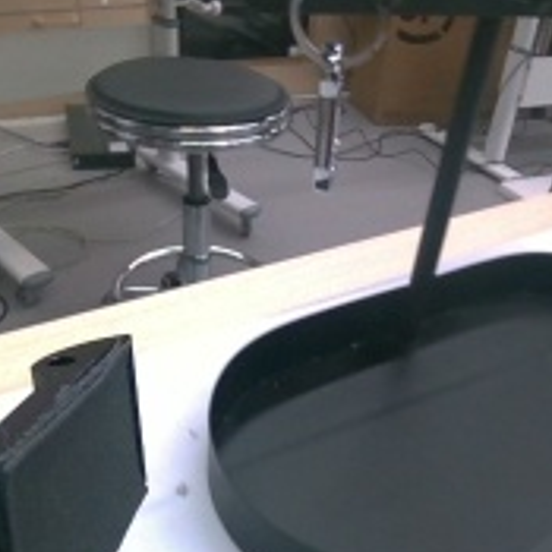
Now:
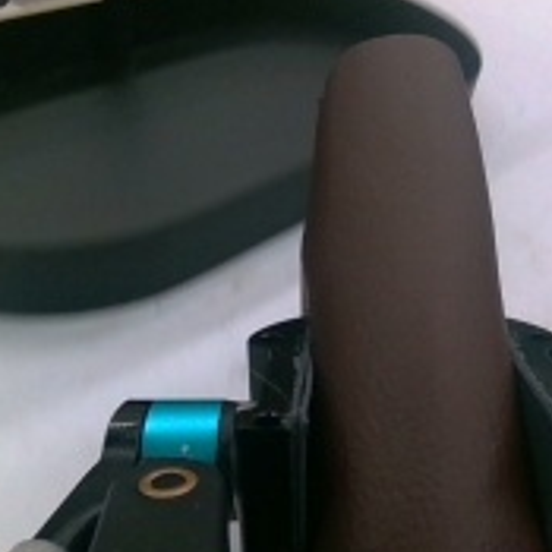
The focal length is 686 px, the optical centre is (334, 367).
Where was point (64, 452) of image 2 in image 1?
out of view
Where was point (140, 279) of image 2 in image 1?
out of view
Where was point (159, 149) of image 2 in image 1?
[451, 432]
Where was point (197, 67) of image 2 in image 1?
[468, 340]
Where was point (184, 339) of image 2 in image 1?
out of view
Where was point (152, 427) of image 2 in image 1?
out of view
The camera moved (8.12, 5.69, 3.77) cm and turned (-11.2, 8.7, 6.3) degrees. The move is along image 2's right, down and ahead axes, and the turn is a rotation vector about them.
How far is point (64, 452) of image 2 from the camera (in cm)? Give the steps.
In image 1: out of view, so can't triangulate
Depth by eye ≈ 18.7 cm
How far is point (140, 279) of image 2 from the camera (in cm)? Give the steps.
In image 1: out of view, so can't triangulate
Depth by eye ≈ 22.3 cm
